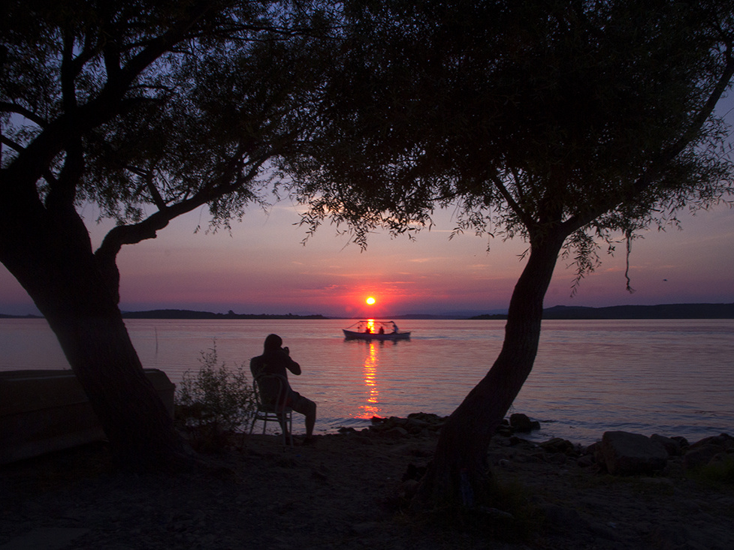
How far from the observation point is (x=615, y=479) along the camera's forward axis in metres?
6.38

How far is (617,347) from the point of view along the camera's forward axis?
45074 millimetres

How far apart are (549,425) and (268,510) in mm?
9764

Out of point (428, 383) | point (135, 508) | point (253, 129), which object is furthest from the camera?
point (428, 383)

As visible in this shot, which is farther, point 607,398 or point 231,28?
point 607,398

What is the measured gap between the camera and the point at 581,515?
4725 mm

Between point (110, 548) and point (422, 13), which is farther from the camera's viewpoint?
point (422, 13)

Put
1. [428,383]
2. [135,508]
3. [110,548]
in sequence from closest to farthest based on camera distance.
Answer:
[110,548] < [135,508] < [428,383]

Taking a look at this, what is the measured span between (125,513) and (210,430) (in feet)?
5.93

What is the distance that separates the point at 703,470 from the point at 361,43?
246 inches

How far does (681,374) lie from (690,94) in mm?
21911

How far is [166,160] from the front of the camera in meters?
7.48

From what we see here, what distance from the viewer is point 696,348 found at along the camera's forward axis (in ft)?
134

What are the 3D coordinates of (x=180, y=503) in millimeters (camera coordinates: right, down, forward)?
(-1522, 1869, 4507)

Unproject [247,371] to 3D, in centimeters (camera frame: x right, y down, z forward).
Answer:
(-495, 400, 2281)

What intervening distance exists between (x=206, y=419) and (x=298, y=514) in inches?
87.0

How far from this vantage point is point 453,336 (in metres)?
78.1

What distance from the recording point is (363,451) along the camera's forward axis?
7837 mm

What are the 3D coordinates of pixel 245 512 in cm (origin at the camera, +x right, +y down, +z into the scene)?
(-98, 192, 444)

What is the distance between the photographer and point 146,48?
5.68 meters

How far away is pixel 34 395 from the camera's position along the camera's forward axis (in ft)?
17.9

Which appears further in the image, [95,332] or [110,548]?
[95,332]

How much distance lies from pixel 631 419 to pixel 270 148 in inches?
450
